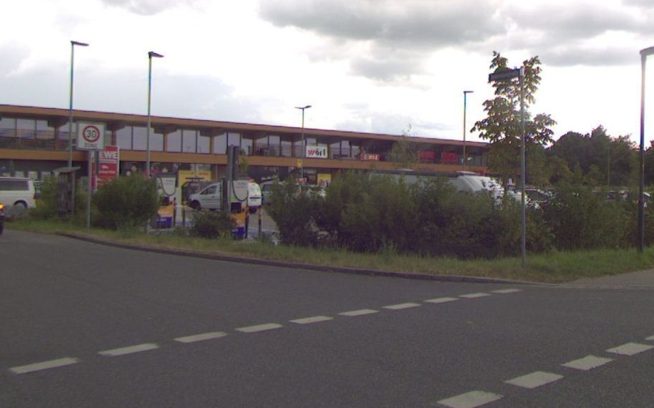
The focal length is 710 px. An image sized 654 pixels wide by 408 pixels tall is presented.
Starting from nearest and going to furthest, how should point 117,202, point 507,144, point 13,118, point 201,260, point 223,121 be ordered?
point 201,260, point 507,144, point 117,202, point 13,118, point 223,121

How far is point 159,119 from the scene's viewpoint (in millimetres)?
75358

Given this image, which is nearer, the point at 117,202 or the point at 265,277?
the point at 265,277

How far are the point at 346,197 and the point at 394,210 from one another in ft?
12.0

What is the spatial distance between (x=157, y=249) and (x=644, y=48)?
445 inches

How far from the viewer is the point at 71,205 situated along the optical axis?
1089 inches

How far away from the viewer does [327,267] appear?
13.4 metres

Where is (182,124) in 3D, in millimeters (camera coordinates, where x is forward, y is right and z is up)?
(79771, -16023, 8515)

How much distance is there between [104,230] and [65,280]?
34.7ft

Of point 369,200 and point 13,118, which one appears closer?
point 369,200

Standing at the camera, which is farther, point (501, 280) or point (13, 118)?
point (13, 118)

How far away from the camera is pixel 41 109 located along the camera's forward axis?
223 ft

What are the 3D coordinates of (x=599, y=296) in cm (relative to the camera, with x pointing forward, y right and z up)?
(916, 356, -117)

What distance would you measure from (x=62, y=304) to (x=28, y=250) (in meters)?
8.01

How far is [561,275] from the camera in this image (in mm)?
11598

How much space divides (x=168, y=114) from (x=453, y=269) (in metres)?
67.3

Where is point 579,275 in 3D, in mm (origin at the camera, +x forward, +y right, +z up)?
(11586, 4172, -1140)

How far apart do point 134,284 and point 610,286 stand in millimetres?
7132

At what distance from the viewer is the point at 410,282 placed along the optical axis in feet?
37.2

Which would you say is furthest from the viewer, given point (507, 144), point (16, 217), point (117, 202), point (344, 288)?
point (16, 217)

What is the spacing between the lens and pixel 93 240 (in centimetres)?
1946

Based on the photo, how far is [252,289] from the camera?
1027 cm

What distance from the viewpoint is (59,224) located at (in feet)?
82.7
